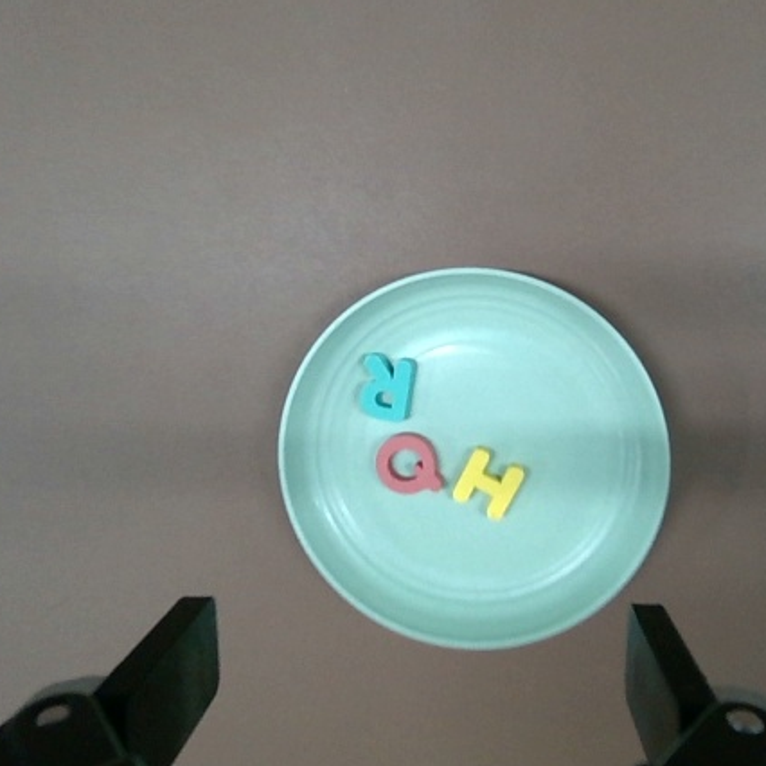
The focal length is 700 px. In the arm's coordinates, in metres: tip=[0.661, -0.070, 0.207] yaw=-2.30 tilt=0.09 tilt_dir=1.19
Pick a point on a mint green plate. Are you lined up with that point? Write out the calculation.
Mint green plate: pixel (527, 376)
Where the gripper would land: (481, 444)
Gap right in the picture ≈ 0.025 m
Gap up in the picture ≈ 0.036 m
Picture right, in the arm's axes = (cos(yaw), sin(yaw)) = (cos(-2.30), sin(-2.30)) = (-0.666, -0.746)
Picture up, in the arm's axes = (-sin(yaw), cos(yaw)) = (0.746, -0.666)
Move = gap right * picture right + gap up * picture up = 0.025 * (-0.666, -0.746) + 0.036 * (0.746, -0.666) = (0.010, -0.043) m
New position = tip + move = (0.661, -0.070) + (0.010, -0.043) = (0.671, -0.113) m
Length of the move = sqrt(0.010^2 + (-0.043)^2) = 0.044 m
Lined up (within 0.02 m)? 0.044 >= 0.02, so no
